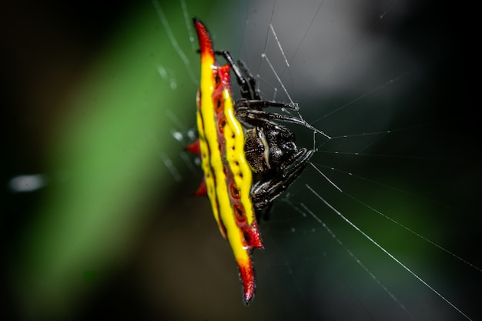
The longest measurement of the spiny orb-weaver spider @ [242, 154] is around 1.4 cm.
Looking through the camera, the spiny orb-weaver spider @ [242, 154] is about 2.0 cm away.
